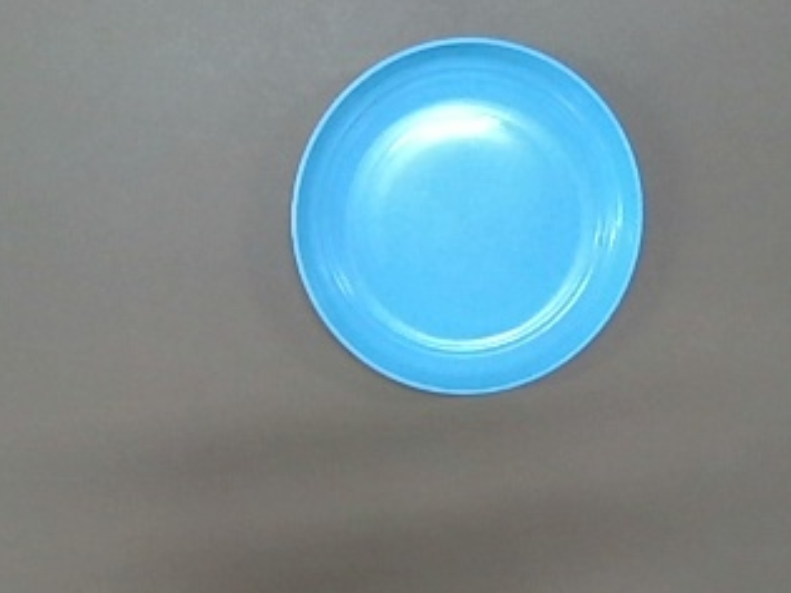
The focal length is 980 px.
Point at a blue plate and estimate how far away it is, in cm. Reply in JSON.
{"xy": [470, 204], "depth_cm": 56.1}
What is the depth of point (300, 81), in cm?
55.0
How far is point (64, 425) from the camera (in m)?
0.592
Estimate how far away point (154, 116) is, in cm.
55.3
